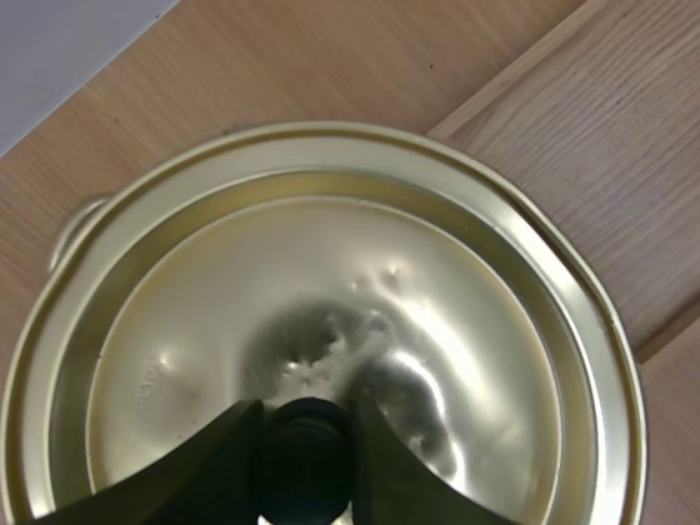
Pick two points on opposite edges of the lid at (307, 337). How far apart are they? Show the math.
Physical span ≈ 16.1 cm
Edge pixels: (37, 303), (638, 380)
Apparent span = √((638 − 37)² + (380 − 303)²) = 606 px
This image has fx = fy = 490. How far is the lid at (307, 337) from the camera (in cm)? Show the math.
Distance = focal length × physical span / apparent span = 490 × 16.1 / 606 = 13.0 cm
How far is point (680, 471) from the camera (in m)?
0.25
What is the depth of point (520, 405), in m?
0.14
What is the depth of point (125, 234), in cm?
13.0
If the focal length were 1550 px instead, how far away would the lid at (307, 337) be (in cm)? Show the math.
Distance = focal length × physical span / apparent span = 1550 × 16.1 / 606 = 41.2 cm
